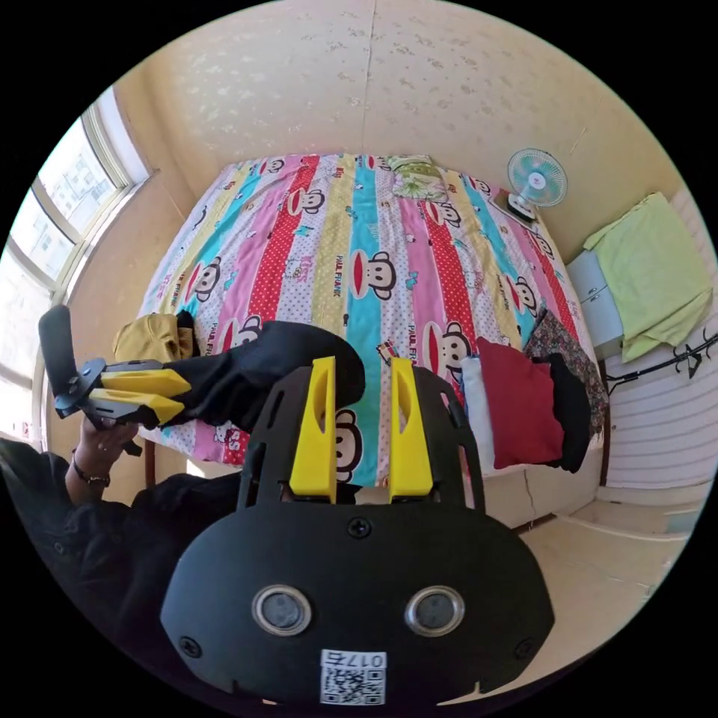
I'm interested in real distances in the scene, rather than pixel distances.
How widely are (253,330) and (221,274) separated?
0.288 metres

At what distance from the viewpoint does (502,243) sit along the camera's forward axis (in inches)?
27.81

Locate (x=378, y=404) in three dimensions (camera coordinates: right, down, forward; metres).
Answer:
(0.047, 0.103, 0.533)

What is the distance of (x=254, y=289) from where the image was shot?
0.594 m

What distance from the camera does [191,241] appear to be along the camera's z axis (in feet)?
2.071

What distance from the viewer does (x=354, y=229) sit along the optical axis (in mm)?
669

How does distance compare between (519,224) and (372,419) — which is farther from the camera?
(519,224)

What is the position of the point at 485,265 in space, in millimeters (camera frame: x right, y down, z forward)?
(477, -380, 662)

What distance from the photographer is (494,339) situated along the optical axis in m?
0.584

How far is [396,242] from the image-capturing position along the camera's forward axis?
0.665 metres

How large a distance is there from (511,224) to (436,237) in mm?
542

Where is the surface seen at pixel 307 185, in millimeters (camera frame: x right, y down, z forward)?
(-241, -819, 727)

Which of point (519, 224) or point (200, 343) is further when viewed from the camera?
point (519, 224)

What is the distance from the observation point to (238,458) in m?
0.470

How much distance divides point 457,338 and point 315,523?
2.067 ft

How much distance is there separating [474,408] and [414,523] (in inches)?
20.28

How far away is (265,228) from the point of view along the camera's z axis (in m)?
0.657

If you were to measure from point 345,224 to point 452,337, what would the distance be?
0.556 meters

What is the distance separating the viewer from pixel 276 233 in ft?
2.140

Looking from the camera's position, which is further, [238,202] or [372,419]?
[238,202]

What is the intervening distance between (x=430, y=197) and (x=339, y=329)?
78.5 cm
